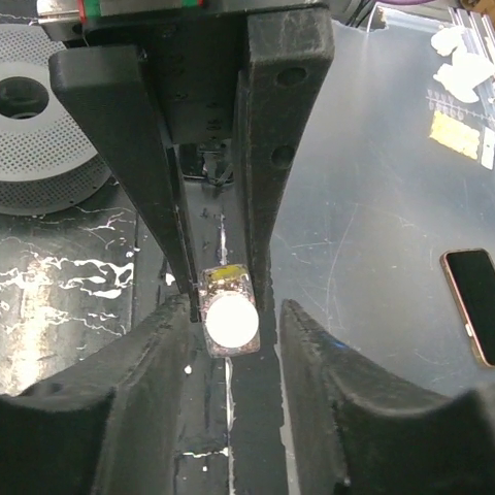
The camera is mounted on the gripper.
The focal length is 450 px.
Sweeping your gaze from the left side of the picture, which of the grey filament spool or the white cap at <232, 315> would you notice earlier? the grey filament spool
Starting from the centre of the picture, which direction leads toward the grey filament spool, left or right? left
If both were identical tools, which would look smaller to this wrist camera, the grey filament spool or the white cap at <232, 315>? the grey filament spool
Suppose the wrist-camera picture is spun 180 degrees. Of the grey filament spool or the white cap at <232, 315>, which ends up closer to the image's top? the white cap
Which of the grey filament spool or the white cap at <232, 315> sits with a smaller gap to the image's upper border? the grey filament spool
